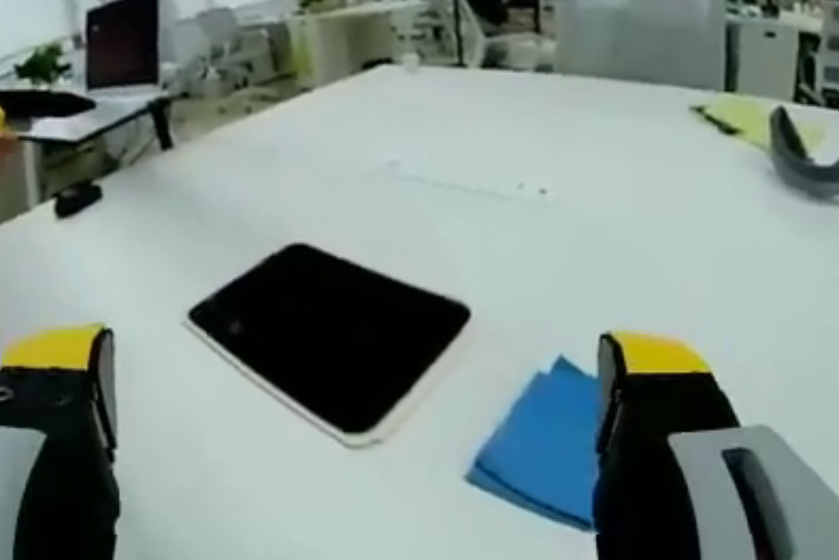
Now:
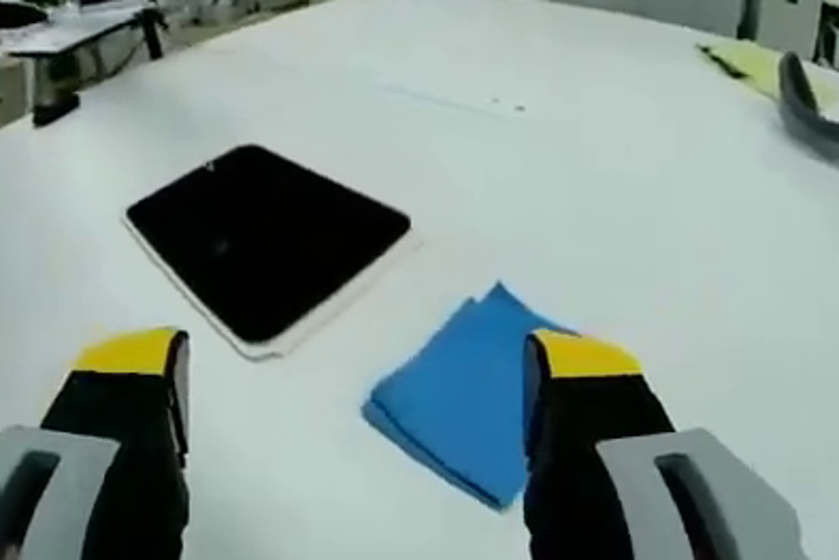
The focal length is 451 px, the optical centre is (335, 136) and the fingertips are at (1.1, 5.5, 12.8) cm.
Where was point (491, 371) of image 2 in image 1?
[569, 427]
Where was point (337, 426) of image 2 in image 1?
[444, 495]
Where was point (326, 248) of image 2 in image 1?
[399, 341]
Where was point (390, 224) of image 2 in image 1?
[454, 315]
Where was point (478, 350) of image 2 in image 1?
[554, 412]
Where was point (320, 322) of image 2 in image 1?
[410, 408]
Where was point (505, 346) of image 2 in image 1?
[576, 406]
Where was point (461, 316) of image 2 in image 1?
[533, 387]
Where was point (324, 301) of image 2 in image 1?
[410, 389]
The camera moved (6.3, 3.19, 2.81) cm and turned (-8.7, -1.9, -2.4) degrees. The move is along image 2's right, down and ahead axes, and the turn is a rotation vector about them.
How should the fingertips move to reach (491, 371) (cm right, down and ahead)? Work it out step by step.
Same point in image 1: (569, 427)
Lens distortion: too large to triangulate
Estimated depth ≈ 19.8 cm
Right of the camera ≈ 7.9 cm
Down from the camera ≈ 12.0 cm
Offset = (right, down, depth) - fingertips = (7.9, 12.0, 19.8) - (1.1, 5.5, 12.8) = (6.8, 6.5, 7.0) cm
Between the fingers? no
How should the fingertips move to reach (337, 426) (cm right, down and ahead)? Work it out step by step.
Same point in image 1: (444, 495)
Lens distortion: too large to triangulate
Estimated depth ≈ 19.7 cm
Right of the camera ≈ 0.1 cm
Down from the camera ≈ 15.0 cm
Offset = (right, down, depth) - fingertips = (0.1, 15.0, 19.7) - (1.1, 5.5, 12.8) = (-1.0, 9.5, 6.9) cm
Between the fingers? no
